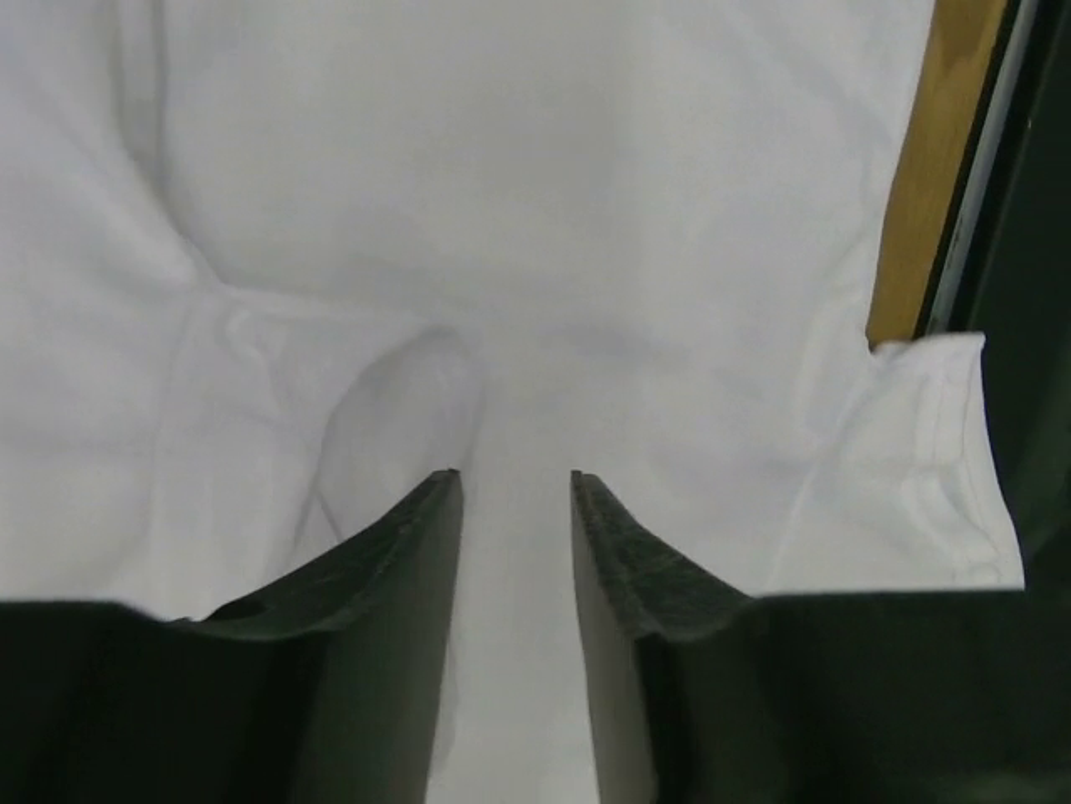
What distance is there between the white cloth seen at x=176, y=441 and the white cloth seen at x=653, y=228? 6.0 inches.
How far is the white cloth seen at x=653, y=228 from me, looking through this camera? 7.8 inches.
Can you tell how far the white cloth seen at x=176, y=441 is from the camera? 7.3 inches.
